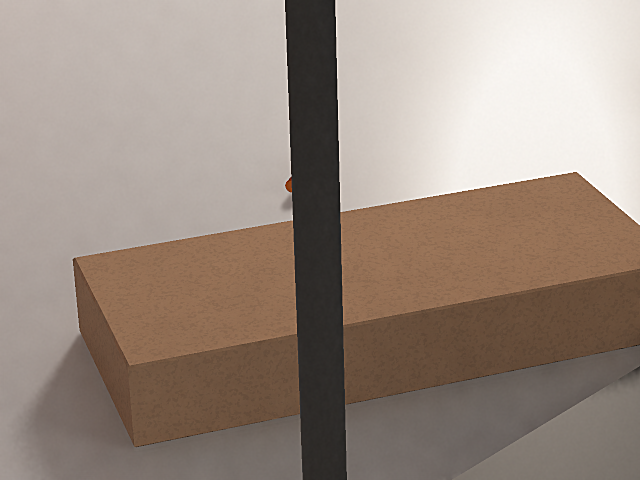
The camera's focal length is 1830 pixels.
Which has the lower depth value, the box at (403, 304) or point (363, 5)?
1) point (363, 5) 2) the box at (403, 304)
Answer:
2
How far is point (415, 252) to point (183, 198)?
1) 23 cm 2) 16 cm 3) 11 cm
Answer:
2
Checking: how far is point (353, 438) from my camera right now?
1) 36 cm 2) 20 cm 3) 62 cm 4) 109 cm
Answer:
3
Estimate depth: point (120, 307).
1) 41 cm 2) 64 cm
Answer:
2
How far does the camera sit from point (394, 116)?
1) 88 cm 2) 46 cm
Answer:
1
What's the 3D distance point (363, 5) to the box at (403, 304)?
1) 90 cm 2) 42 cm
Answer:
2
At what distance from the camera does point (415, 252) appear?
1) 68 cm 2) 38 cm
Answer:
1
